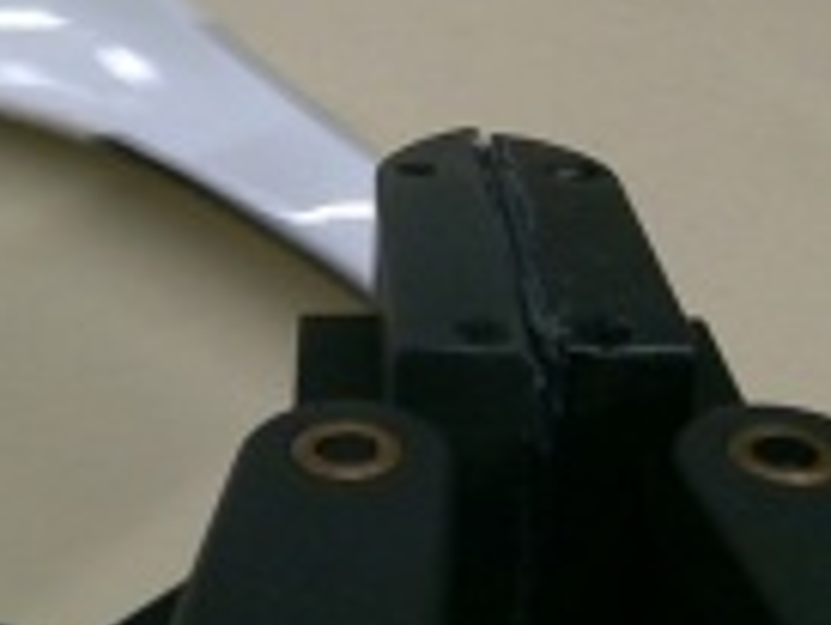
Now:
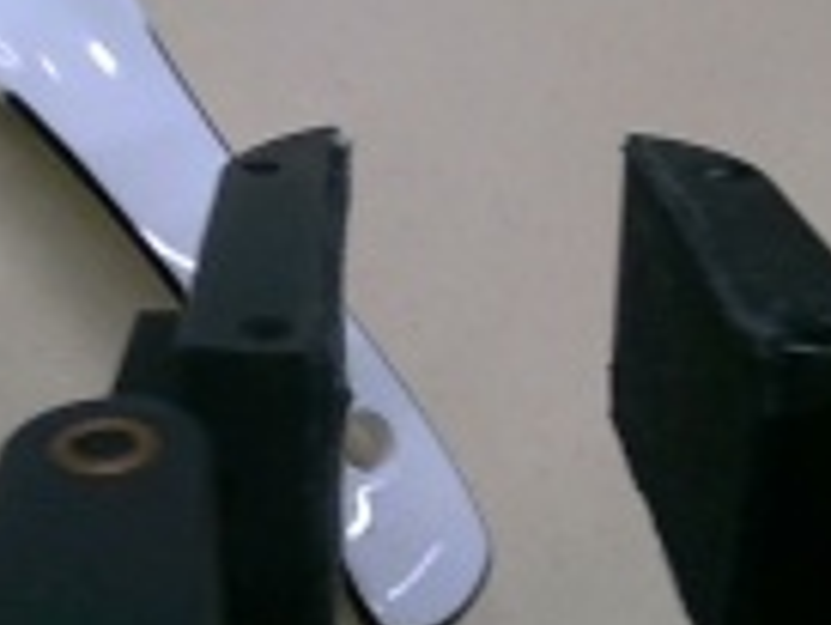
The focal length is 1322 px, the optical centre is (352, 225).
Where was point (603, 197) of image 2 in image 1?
hidden
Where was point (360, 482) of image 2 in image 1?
hidden
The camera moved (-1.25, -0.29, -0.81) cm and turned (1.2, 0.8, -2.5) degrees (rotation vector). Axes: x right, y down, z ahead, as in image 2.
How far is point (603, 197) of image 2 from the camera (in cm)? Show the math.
Match in image 1: hidden, so can't triangulate
Depth ≈ 17.1 cm
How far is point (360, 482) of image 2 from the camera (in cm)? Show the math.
Match in image 1: hidden, so can't triangulate
Depth ≈ 13.5 cm
